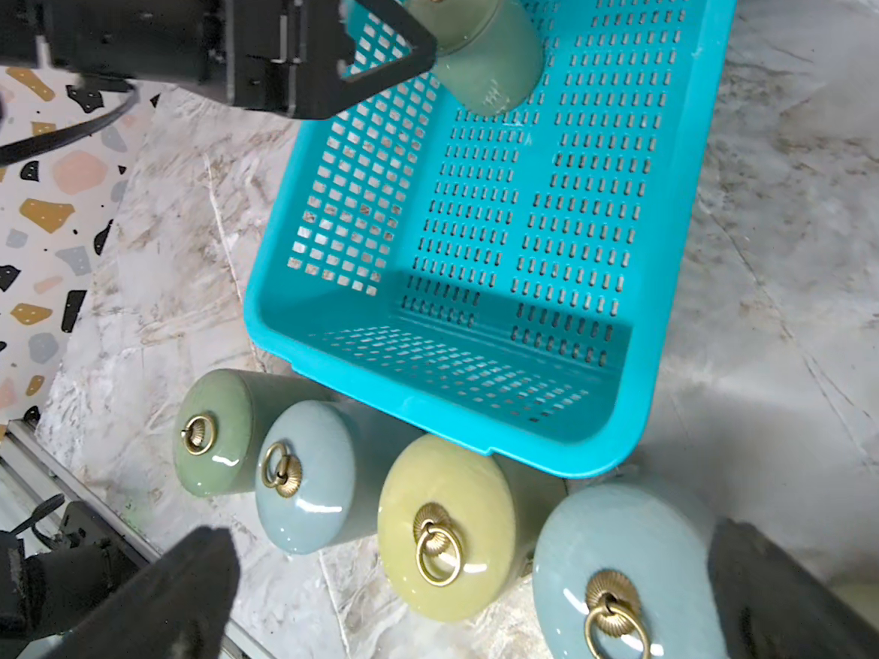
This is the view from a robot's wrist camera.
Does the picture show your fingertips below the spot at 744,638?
no

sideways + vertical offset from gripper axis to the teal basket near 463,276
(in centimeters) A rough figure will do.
1 cm to the left, then 9 cm down

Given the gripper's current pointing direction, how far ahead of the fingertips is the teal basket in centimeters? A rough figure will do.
27 cm

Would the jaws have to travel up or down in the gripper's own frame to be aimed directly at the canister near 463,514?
down

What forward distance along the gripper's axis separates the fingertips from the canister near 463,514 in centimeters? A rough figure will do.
10 cm

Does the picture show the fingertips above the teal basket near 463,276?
no

